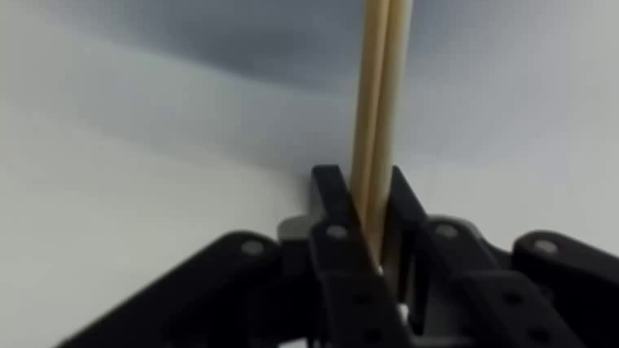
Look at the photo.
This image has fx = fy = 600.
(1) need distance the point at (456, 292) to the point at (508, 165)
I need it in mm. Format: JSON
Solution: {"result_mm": 87}
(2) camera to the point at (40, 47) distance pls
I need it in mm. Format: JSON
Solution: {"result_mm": 155}
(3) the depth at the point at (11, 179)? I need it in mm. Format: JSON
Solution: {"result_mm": 161}
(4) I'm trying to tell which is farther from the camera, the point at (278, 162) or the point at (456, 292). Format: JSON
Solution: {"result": "point at (278, 162)"}
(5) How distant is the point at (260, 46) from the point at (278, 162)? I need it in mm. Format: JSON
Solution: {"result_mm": 34}
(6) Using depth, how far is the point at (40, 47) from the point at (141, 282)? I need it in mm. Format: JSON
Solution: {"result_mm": 73}
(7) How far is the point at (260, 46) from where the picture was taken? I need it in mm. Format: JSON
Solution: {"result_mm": 167}
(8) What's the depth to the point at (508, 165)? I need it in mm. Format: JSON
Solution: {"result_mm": 187}
